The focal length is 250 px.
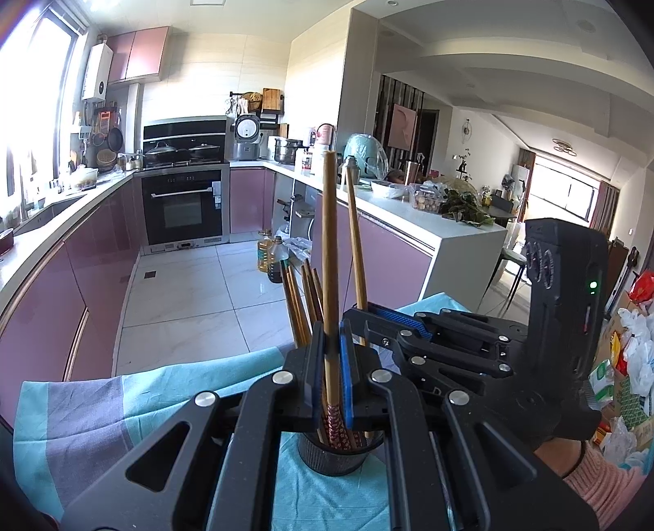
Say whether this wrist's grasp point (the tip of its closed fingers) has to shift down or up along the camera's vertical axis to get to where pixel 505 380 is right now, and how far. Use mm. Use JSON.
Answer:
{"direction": "down", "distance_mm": 19}

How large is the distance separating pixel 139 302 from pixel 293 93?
2.407 metres

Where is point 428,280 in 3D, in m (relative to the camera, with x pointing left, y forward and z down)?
(-0.335, 0.804, 0.055)

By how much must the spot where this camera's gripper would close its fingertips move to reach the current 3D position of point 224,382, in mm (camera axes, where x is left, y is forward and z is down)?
(146, 169, 130)

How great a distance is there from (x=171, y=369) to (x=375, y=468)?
0.309 m

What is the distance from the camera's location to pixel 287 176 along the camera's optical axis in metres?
1.834

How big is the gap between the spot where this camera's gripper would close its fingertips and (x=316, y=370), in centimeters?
4.8

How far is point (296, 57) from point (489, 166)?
462.9cm

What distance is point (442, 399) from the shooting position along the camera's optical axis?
7.0 centimetres

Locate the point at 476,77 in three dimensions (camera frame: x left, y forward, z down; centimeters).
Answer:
(-192.6, 217.4, -245.6)

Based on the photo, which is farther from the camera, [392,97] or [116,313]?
[392,97]

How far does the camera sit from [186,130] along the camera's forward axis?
1.965 m

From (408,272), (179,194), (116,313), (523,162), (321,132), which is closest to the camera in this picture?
(408,272)

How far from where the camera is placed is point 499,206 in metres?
2.233

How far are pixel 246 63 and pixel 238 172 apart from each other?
4.538 ft

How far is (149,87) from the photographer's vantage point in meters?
1.594

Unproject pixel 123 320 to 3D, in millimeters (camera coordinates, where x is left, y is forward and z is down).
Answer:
(1327, 1186, 359)

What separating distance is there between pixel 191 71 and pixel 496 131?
5743mm

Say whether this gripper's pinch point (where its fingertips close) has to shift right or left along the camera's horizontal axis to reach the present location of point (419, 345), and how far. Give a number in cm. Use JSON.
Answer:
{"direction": "right", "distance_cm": 4.8}

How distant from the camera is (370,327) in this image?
15.2 cm

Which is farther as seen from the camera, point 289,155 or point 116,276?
point 289,155

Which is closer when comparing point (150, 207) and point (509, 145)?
point (150, 207)

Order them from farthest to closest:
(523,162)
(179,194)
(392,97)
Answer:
1. (523,162)
2. (392,97)
3. (179,194)

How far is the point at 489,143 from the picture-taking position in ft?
13.867

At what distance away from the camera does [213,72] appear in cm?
189.6

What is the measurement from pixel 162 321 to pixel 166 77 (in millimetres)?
2422

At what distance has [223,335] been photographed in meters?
1.333
